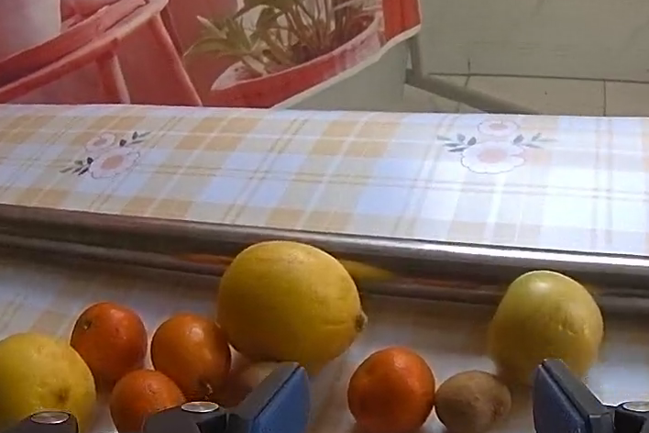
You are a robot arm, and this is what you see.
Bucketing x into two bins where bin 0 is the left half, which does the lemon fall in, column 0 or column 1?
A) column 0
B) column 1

A)

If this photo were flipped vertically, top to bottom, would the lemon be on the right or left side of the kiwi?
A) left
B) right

A)

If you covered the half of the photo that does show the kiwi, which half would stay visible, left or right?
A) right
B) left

B)

